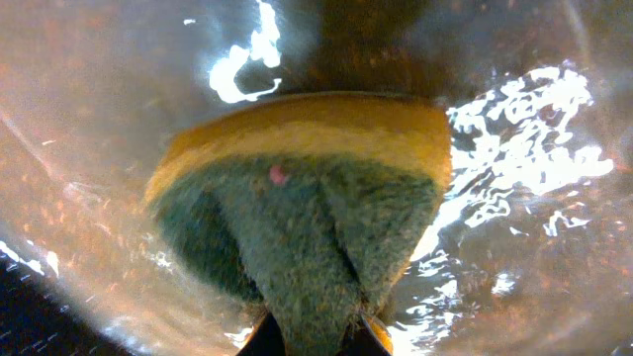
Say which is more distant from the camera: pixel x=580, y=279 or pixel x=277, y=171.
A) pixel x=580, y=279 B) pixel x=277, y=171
A
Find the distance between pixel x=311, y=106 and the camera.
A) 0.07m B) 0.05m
A
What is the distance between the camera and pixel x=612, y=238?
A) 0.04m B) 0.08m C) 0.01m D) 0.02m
B
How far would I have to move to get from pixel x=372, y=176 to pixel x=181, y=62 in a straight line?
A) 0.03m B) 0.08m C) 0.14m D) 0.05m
D
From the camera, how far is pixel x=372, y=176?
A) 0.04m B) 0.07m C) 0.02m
B
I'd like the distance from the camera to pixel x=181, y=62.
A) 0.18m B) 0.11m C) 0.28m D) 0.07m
D
